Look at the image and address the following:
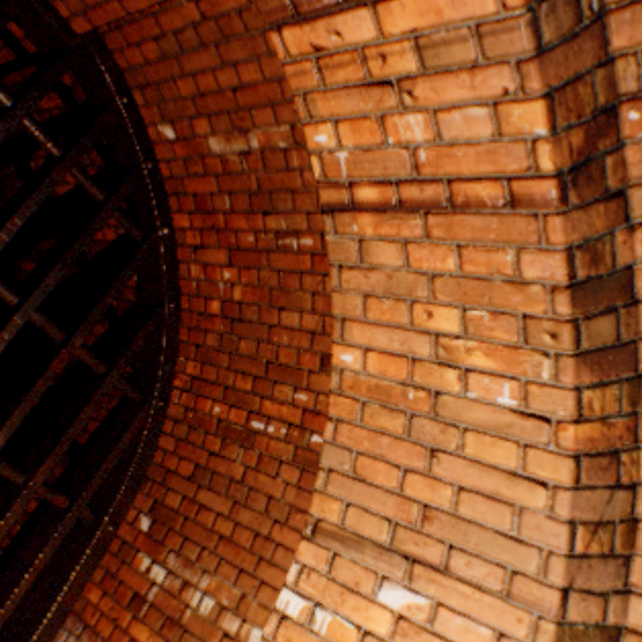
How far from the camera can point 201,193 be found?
11.7 ft

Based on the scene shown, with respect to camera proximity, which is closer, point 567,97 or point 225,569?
point 567,97

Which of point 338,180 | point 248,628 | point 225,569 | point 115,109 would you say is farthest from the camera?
point 115,109

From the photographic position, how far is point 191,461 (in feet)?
11.9

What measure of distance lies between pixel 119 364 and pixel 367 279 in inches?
86.4

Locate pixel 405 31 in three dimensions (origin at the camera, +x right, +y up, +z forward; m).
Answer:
(0.19, 0.65, 1.55)

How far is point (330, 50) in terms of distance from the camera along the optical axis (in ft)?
5.62

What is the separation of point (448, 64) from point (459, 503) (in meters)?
1.11

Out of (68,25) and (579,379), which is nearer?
(579,379)

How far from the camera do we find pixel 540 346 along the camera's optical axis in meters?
1.60

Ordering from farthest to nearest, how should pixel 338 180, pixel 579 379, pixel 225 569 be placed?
pixel 225 569 > pixel 338 180 > pixel 579 379

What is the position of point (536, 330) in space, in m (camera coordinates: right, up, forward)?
(0.53, -0.03, 1.61)

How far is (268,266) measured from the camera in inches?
130

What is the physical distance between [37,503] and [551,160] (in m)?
4.11

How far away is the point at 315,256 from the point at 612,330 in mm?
1646

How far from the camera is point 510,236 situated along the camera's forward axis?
5.25 ft

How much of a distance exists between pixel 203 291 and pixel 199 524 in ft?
4.22

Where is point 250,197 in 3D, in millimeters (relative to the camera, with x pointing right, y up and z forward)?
(-342, 590, 3289)

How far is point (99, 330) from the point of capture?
4623 mm

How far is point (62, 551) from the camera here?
3.75 meters

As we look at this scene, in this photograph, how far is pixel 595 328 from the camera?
1.60m

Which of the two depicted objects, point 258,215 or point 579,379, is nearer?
point 579,379

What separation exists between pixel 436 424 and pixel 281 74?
1.70 metres
